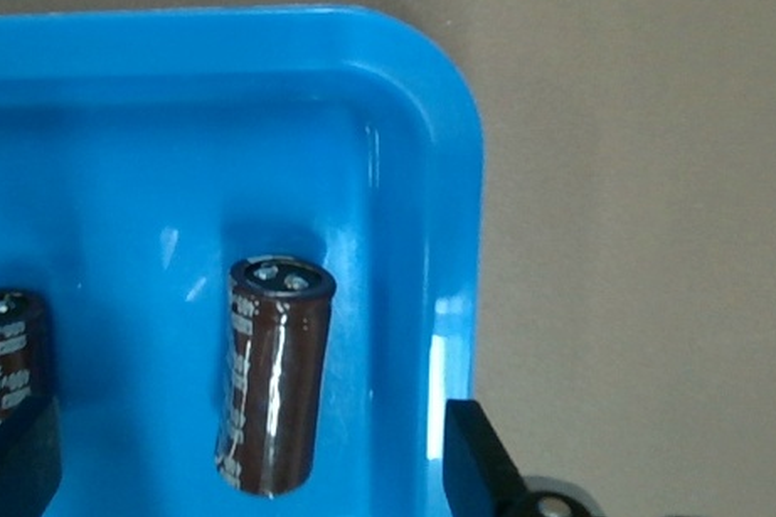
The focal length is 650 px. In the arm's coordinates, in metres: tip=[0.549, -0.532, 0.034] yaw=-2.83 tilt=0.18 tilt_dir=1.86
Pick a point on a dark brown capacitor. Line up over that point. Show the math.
Dark brown capacitor: pixel (278, 293)
Where the gripper would land: (254, 412)
Error right in the picture: about 0.007 m
Error up in the picture: about 0.035 m
Picture right, in the arm's axes = (cos(yaw), sin(yaw)) = (cos(-2.83), sin(-2.83)) = (-0.952, -0.307)
Picture up, in the arm's axes = (-sin(yaw), cos(yaw)) = (0.307, -0.952)
Move = error right * picture right + error up * picture up = 0.007 * (-0.952, -0.307) + 0.035 * (0.307, -0.952) = (0.004, -0.035) m
New position = tip + move = (0.549, -0.532) + (0.004, -0.035) = (0.553, -0.567) m
Distance to move = sqrt(0.004^2 + (-0.035)^2) = 0.035 m
Lined up before the move (within 0.02 m)? 0.035 >= 0.02, so no
